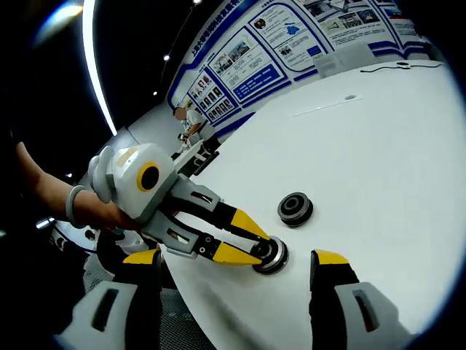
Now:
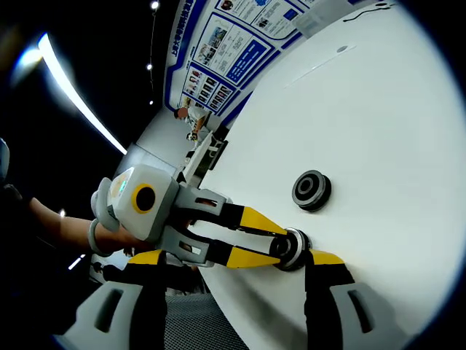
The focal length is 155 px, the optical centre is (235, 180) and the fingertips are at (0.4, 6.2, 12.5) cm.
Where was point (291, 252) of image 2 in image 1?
[271, 256]
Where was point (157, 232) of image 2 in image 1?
[148, 215]
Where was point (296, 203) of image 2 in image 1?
[280, 216]
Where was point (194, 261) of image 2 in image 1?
[181, 250]
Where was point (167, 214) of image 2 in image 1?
[161, 200]
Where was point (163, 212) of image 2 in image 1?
[158, 197]
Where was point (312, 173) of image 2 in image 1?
[299, 194]
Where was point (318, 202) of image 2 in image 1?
[300, 219]
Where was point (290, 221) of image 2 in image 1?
[272, 230]
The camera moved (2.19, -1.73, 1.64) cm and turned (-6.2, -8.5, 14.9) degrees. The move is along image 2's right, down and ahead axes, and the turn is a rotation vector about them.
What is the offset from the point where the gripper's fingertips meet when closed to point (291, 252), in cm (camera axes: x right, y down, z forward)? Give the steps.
In image 1: (271, 256)
Lens distortion: large, but it mostly cancels out here
Without the rotation = (271, 256) rotated by (6.2, 8.5, -14.9) degrees = (311, 225)
Parallax in y = 225 − 252 = -27 px
Pixels from centre = 225 − 180 = 45 px
Depth = (focal length × move down − pixels from centre × move ahead) ÷ parallax = (155 × (-1.73) − 45 × 1.64) ÷ (-27) = (-268.15 − 73.8) ÷ (-27) = -341.95 ÷ (-27) = 12.7 cm
Right of the camera ≈ 5.2 cm
Down from the camera ≈ 6.8 cm
Offset = (right, down, depth) − fingertips = (5.2, 6.8, 12.7) − (0.4, 6.2, 12.5) = (4.8, 0.6, 0.2) cm
Would the fingertips close on that exact spot? maybe
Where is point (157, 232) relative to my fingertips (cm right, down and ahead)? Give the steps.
In image 1: (148, 215)
Lens distortion: large, but it mostly cancels out here
Without the rotation = (148, 215) rotated by (6.2, 8.5, -14.9) degrees = (186, 213)
Parallax in x = 186 − 157 = 29 px
Pixels from centre = 186 − 235 = -49 px
Depth = (focal length × move right − pixels from centre × move ahead) ÷ parallax = (155 × 2.19 − (-49) × 1.64) ÷ 29 = (339.45 − (-80.36)) ÷ 29 = 419.81 ÷ 29 = 14.5 cm
Right of the camera ≈ -8.5 cm
Down from the camera ≈ 5.6 cm
Offset = (right, down, depth) − fingertips = (-8.5, 5.6, 14.5) − (0.4, 6.2, 12.5) = (-8.9, -0.6, 2.0) cm
Would the fingertips close on that exact spot? no
